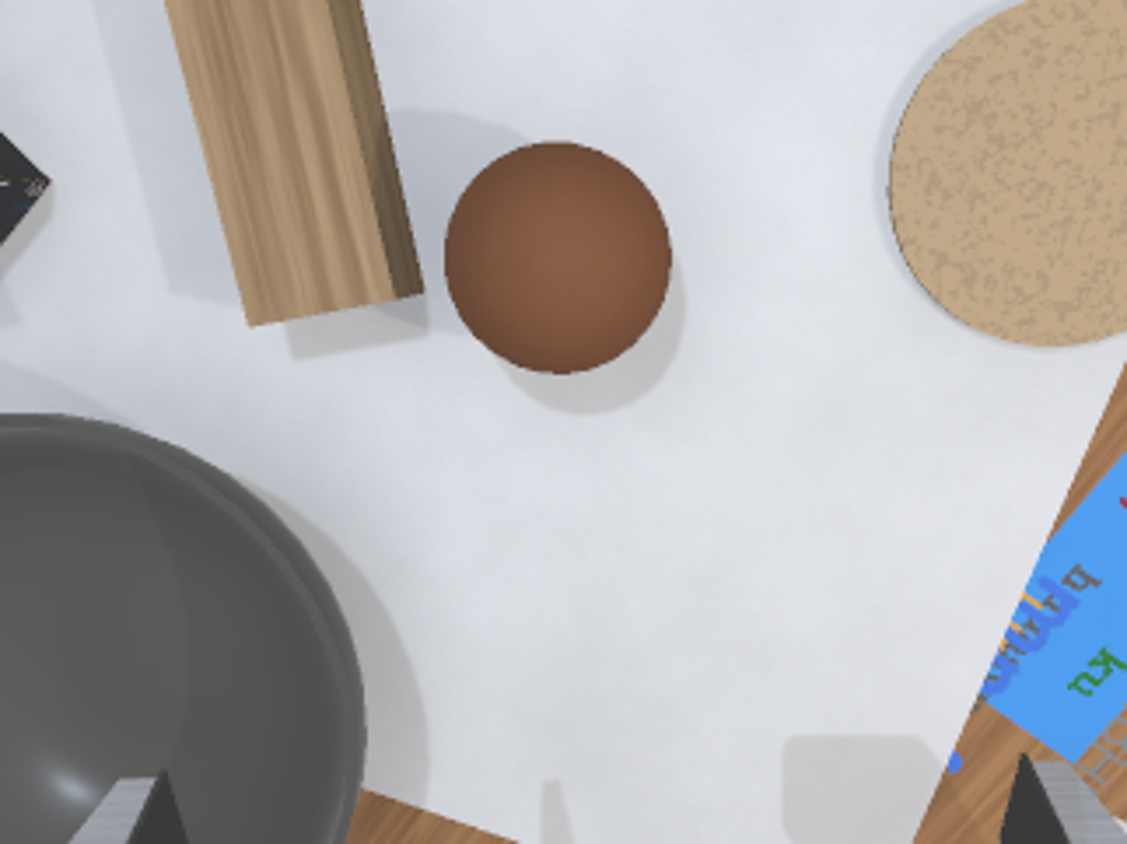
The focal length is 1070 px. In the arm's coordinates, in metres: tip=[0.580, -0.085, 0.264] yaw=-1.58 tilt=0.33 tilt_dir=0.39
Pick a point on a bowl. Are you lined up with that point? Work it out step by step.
Bowl: at (61, 674)
Where the gripper would land: (680, 453)
Offset right in the image ~ -0.195 m
Offset up in the image ~ -0.075 m
Image right, in the arm's axes = (cos(yaw), sin(yaw)) = (cos(-1.58), sin(-1.58)) = (-0.009, -1.000)
Image up, in the arm's axes = (-sin(yaw), cos(yaw)) = (1.000, -0.009)
Move = offset right * image right + offset up * image up = -0.195 * (-0.009, -1.000) + (-0.075) * (1.000, -0.009) = (-0.073, 0.196) m
Target = tip + move = (0.580, -0.085) + (-0.073, 0.196) = (0.507, 0.111) m
Length of the move = sqrt((-0.073)**2 + 0.196**2) = 0.209 m
Lined up (within 0.02 m)? 0.209 >= 0.02, so no
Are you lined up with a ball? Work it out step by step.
Ball: at (558, 257)
Where the gripper would land: (680, 453)
Offset right in the image ~ -0.026 m
Offset up in the image ~ 0.057 m
Image right, in the arm's axes = (cos(yaw), sin(yaw)) = (cos(-1.58), sin(-1.58)) = (-0.009, -1.000)
Image up, in the arm's axes = (-sin(yaw), cos(yaw)) = (1.000, -0.009)
Move = offset right * image right + offset up * image up = -0.026 * (-0.009, -1.000) + 0.057 * (1.000, -0.009) = (0.057, 0.025) m
Target = tip + move = (0.580, -0.085) + (0.057, 0.025) = (0.637, -0.060) m
Length of the move = sqrt(0.057**2 + 0.025**2) = 0.062 m
Lined up (within 0.02 m)? 0.062 >= 0.02, so no
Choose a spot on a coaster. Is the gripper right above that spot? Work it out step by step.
Coaster: at (1065, 169)
Where the gripper would land: (680, 453)
Offset right in the image ~ 0.097 m
Offset up in the image ~ 0.077 m
Image right, in the arm's axes = (cos(yaw), sin(yaw)) = (cos(-1.58), sin(-1.58)) = (-0.009, -1.000)
Image up, in the arm's axes = (-sin(yaw), cos(yaw)) = (1.000, -0.009)
Move = offset right * image right + offset up * image up = 0.097 * (-0.009, -1.000) + 0.077 * (1.000, -0.009) = (0.076, -0.098) m
Target = tip + move = (0.580, -0.085) + (0.076, -0.098) = (0.656, -0.183) m
Length of the move = sqrt(0.076**2 + (-0.098)**2) = 0.124 m
Lined up (within 0.02 m)? 0.124 >= 0.02, so no
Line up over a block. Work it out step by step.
Block: at (292, 117)
Where the gripper would land: (680, 453)
Offset right in the image ~ -0.097 m
Offset up in the image ~ 0.090 m
Image right, in the arm's axes = (cos(yaw), sin(yaw)) = (cos(-1.58), sin(-1.58)) = (-0.009, -1.000)
Image up, in the arm's axes = (-sin(yaw), cos(yaw)) = (1.000, -0.009)
Move = offset right * image right + offset up * image up = -0.097 * (-0.009, -1.000) + 0.090 * (1.000, -0.009) = (0.091, 0.096) m
Target = tip + move = (0.580, -0.085) + (0.091, 0.096) = (0.671, 0.011) m
Length of the move = sqrt(0.091**2 + 0.096**2) = 0.132 m
Lined up before moving (within 0.02 m)? 0.132 >= 0.02, so no
